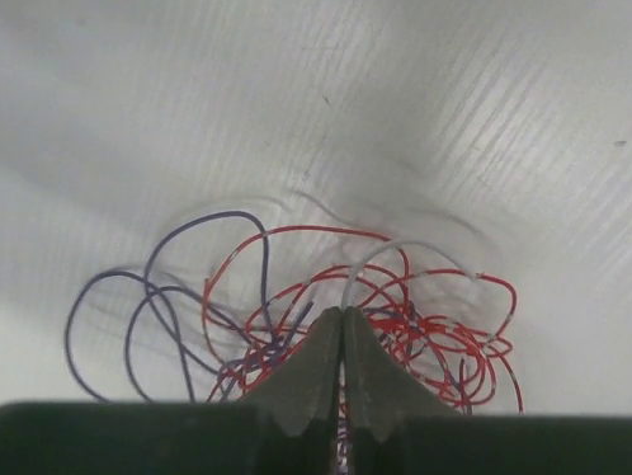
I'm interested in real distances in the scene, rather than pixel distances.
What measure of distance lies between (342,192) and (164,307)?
9.2 centimetres

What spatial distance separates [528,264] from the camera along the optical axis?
0.180 metres

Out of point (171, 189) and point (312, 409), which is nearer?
point (312, 409)

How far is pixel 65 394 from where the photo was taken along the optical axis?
23.9cm

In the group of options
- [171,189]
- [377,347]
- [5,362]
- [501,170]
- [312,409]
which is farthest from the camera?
[5,362]

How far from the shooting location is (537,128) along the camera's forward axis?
0.162 meters

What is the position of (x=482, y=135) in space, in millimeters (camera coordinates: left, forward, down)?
(-56, 166, -34)

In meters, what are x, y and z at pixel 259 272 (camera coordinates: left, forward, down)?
(0.022, 0.198, 0.014)

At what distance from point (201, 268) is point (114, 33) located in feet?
0.289

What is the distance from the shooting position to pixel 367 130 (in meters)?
0.172

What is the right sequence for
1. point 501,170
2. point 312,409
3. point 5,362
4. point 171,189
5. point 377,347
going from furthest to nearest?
point 5,362, point 171,189, point 501,170, point 377,347, point 312,409

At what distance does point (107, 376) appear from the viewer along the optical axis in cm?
23.1

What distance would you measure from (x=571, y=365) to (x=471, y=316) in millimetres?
47

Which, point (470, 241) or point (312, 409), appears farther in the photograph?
point (470, 241)

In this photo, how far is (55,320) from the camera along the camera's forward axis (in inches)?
8.79

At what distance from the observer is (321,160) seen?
0.178 m

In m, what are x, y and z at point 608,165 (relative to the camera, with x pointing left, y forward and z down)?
(-0.099, 0.163, -0.024)

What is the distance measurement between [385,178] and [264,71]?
2.14 inches

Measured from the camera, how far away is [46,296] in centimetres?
21.9

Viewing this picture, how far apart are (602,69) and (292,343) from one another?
0.150m

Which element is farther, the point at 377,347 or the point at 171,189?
the point at 171,189

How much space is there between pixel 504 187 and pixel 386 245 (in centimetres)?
4.7

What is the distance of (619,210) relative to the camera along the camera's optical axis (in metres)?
0.167
